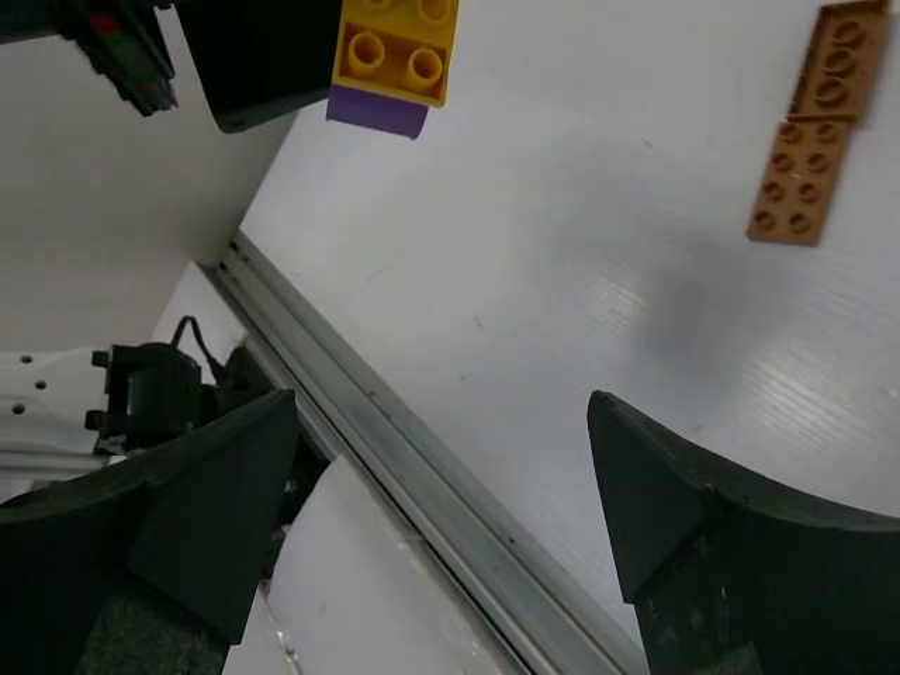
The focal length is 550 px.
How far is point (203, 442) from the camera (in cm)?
10.4
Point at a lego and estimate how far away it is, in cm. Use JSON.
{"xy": [395, 42], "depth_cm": 14.9}
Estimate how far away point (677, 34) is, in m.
0.35
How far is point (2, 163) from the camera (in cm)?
53.5
